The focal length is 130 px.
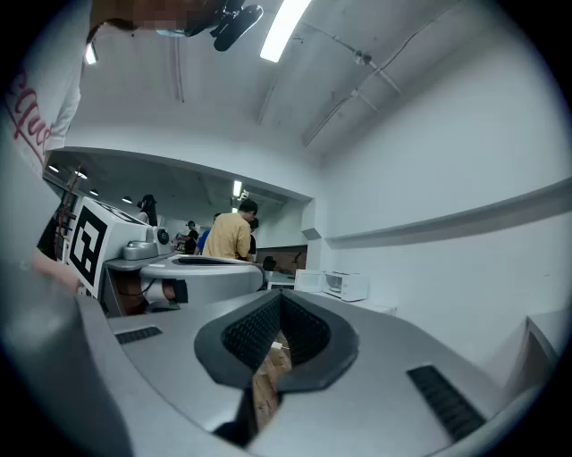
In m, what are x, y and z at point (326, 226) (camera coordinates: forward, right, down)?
(2.040, 0.656, 0.008)

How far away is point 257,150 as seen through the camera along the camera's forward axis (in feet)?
6.451

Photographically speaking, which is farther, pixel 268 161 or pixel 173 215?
pixel 173 215

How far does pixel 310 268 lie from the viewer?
2.135 meters

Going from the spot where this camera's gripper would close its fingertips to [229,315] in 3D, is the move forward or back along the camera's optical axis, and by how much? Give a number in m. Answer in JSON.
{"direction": "back", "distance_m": 0.041}

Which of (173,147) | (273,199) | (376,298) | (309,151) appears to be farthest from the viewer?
(273,199)

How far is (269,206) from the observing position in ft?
17.194

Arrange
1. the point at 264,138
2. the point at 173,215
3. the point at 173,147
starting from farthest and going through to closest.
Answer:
the point at 173,215, the point at 264,138, the point at 173,147

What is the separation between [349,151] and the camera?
1807 mm

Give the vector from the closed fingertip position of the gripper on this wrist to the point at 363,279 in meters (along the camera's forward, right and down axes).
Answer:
(1.135, 0.832, 0.514)

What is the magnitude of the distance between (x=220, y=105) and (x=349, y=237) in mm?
3059

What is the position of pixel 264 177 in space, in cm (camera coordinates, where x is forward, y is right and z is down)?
(192.9, -30.0, -72.2)

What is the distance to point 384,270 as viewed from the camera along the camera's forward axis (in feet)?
3.854

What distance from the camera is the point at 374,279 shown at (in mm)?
1251

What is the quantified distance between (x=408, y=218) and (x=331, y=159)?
1760 millimetres

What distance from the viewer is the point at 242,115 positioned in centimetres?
195.1

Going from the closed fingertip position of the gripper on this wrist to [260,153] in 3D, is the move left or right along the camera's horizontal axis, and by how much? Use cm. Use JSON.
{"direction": "left", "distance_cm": 36.9}

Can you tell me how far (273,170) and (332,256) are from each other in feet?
5.317

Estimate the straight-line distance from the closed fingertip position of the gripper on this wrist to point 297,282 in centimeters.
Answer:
144.5

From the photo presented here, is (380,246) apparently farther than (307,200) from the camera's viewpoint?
No

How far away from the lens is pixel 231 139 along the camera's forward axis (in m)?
1.824

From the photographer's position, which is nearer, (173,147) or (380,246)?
(380,246)

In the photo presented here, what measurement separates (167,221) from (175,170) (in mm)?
2442

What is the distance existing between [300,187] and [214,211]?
4907 millimetres

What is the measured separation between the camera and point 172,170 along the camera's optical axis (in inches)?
146.07

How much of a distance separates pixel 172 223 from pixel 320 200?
6.158 meters

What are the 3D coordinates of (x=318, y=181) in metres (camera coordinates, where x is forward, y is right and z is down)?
(2.330, 0.617, -0.797)
